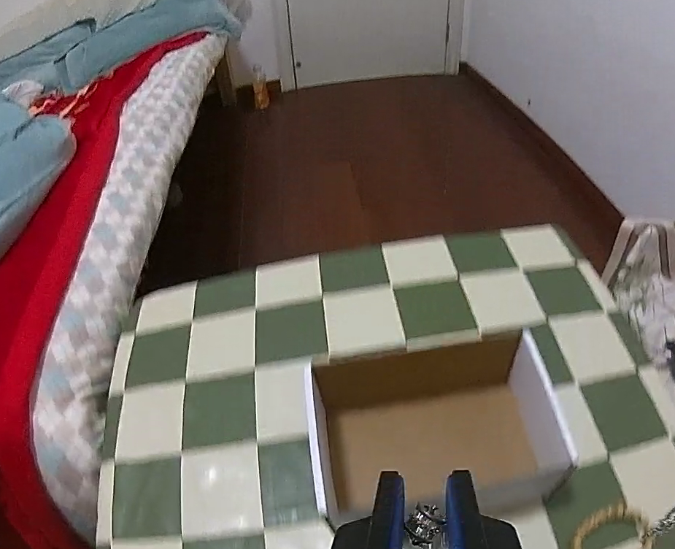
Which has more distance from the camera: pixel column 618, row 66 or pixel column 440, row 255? pixel column 618, row 66
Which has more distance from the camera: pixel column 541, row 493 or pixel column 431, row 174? pixel column 431, row 174
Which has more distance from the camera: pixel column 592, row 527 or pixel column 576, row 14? pixel column 576, row 14
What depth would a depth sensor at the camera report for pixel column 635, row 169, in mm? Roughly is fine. 1037 mm
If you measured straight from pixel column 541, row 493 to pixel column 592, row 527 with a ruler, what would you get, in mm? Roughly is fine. 55 mm
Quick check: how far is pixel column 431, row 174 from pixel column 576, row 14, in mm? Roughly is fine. 765 mm
